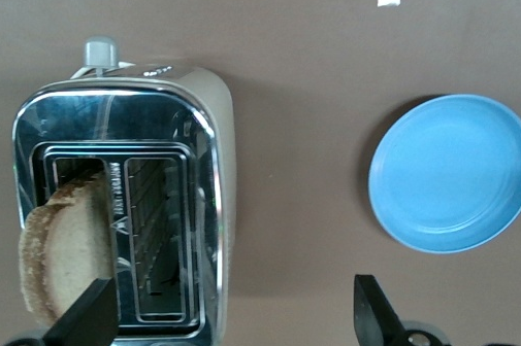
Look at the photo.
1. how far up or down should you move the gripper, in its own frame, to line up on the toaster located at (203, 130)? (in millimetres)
53 millimetres up.
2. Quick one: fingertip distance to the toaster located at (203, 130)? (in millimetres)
Approx. 143 millimetres.
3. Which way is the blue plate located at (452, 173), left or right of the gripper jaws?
Right.
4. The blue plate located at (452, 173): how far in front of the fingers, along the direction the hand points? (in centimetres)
Approx. 32.3 centimetres.
